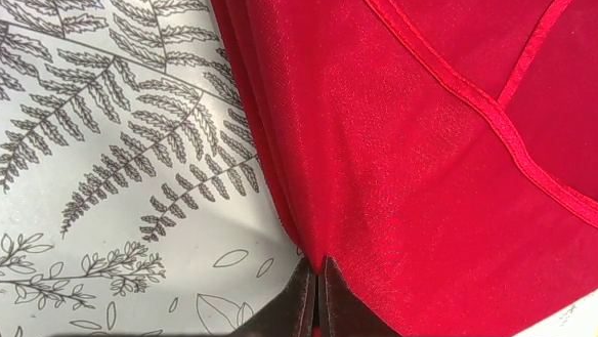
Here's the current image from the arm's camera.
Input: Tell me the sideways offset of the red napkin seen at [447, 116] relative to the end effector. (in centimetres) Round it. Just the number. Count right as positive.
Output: +5
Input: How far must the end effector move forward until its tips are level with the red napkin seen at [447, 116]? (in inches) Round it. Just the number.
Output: 2
